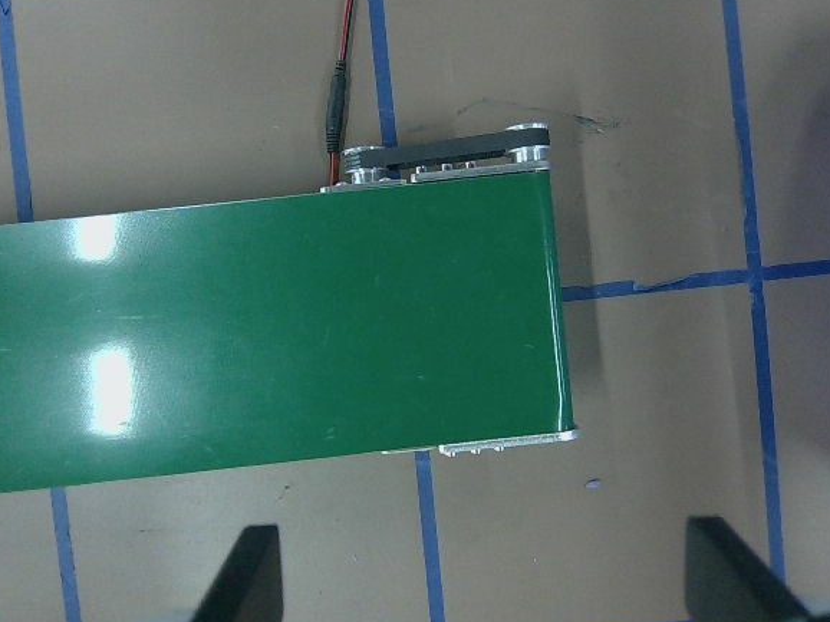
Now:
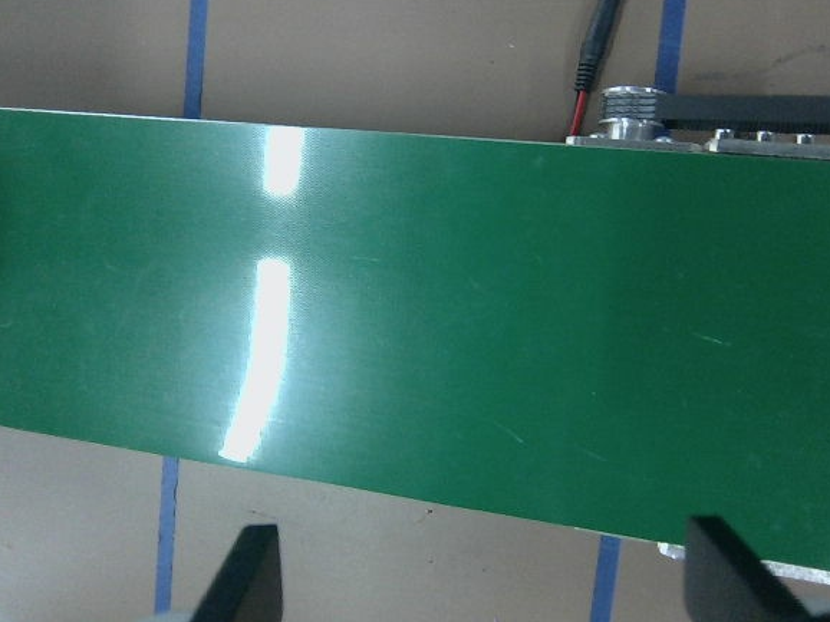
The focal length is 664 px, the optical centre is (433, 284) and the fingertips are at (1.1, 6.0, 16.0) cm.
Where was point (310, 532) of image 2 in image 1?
[194, 533]
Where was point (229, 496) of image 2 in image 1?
[117, 522]
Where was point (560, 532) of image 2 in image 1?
[385, 470]
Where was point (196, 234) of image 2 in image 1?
[33, 312]
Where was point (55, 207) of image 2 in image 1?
out of view
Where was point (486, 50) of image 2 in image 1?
[257, 133]
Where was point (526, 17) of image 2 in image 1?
[282, 106]
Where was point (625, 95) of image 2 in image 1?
[356, 153]
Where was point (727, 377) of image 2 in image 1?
[451, 330]
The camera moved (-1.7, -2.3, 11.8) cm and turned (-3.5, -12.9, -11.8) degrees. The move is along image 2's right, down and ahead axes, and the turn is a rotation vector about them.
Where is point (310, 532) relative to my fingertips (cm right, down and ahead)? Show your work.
In image 1: (194, 533)
Lens distortion: small
Corrected for the turn = (194, 533) rotated by (3.5, 12.9, 11.8) degrees = (317, 440)
Disparity in y = 440 - 532 = -92 px
Pixels from centre = 440 - 284 = 156 px
Depth = (focal length * move down - pixels from centre * move ahead) / disparity = (664 * (-2.3) - 156 * 11.8) / (-92) = (-1527.2 - 1840.8) / (-92) = -3368 / (-92) = 36.6 cm
Right of the camera = (x - centre x) * depth / focal length = (310 - 433) * 36.6 / 664 = -6.8 cm
Down from the camera = (y - centre y) * depth / focal length = (532 - 284) * 36.6 / 664 = 13.7 cm
From the fingertips = (right, down, depth) - fingertips = (-6.8, 13.7, 36.6) - (1.1, 6.0, 16.0) = (-7.9, 7.7, 20.6) cm
Between the fingers? no
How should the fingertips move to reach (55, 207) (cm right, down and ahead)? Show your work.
In image 1: out of view, so can't triangulate
Depth by eye ≈ 30.2 cm
Right of the camera = (x - centre x) * depth / focal length = (55 - 433) * 30.2 / 664 = -17.2 cm
Down from the camera = (y - centre y) * depth / focal length = (207 - 284) * 30.2 / 664 = -3.5 cm
From the fingertips = (right, down, depth) - fingertips = (-17.2, -3.5, 30.2) - (1.1, 6.0, 16.0) = (-18.3, -9.5, 14.2) cm
Between the fingers? no
